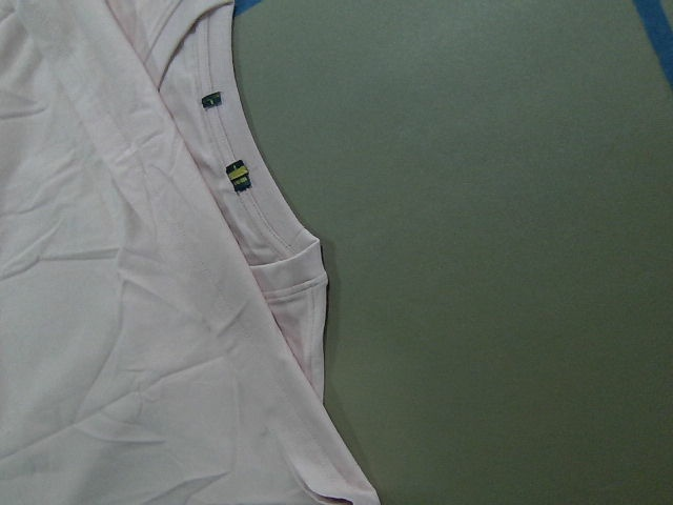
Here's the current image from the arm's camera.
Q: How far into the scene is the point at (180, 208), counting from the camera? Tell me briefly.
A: The point at (180, 208) sits about 30.4 cm away.
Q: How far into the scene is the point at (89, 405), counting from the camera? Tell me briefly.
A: Looks like 32.8 cm.
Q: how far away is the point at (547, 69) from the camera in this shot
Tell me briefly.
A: 24.1 cm from the camera.
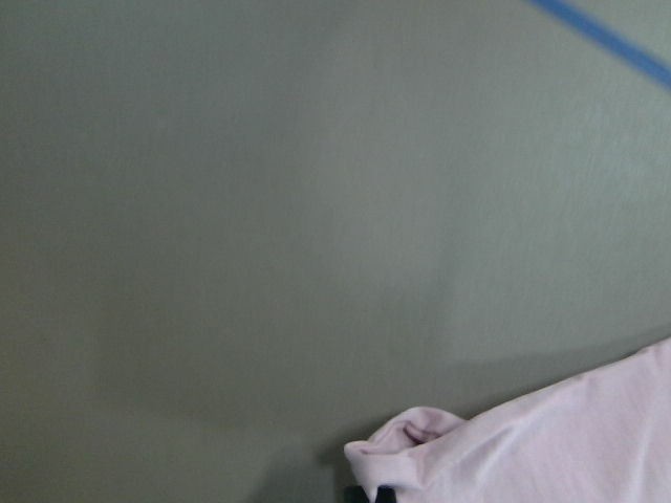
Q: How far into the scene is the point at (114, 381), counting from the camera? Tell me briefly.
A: The point at (114, 381) sits about 18.2 cm away.
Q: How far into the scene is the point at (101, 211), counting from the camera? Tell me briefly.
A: Looks like 19.0 cm.
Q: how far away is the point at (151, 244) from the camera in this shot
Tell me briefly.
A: 19.0 cm from the camera.
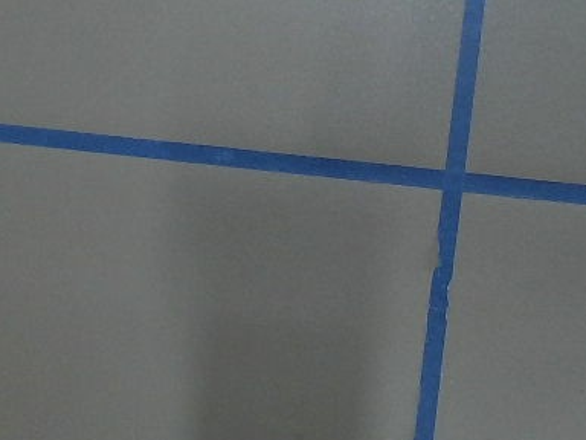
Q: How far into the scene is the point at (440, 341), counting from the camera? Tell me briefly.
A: The point at (440, 341) sits about 35.2 cm away.
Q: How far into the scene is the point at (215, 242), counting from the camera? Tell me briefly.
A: Looks like 37.5 cm.
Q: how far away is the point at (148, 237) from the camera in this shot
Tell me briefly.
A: 38.2 cm from the camera.
